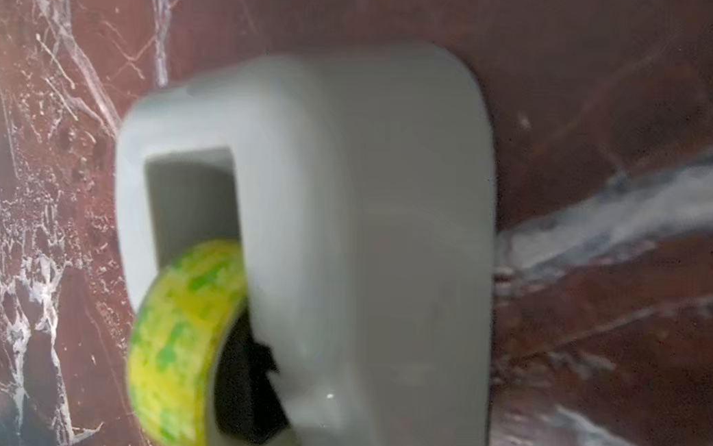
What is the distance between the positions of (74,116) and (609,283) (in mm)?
185

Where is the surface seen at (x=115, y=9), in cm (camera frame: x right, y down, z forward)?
(-8.3, -7.0, 14.7)

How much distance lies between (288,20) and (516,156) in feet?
0.195

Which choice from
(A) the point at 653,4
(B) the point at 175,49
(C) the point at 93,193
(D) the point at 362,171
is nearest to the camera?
(D) the point at 362,171

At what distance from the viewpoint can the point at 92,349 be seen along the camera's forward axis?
0.201m

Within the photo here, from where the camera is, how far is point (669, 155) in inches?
3.42

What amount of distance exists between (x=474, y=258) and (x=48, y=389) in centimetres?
26.9

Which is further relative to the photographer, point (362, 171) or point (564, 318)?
point (564, 318)

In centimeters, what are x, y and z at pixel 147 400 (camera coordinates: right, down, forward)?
(-3.3, 2.6, 6.7)

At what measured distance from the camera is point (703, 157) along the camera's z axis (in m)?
0.085

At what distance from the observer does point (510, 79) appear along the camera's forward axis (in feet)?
0.310

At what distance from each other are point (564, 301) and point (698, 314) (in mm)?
17

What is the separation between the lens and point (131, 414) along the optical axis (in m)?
0.191

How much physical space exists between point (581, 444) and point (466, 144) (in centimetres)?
5.7

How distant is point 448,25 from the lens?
9.8cm

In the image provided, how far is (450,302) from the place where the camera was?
3.39 inches

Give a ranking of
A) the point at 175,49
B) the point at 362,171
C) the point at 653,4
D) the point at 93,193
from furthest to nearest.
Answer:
the point at 93,193 > the point at 175,49 > the point at 653,4 > the point at 362,171

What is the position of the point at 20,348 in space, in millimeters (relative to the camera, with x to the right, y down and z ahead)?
(-221, 78, 258)

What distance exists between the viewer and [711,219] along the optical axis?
3.38 inches

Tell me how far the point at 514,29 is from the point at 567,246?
0.120ft

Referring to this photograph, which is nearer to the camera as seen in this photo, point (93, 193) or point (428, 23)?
point (428, 23)

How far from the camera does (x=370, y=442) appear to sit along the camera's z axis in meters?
0.073

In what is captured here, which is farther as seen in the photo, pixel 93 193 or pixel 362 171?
pixel 93 193
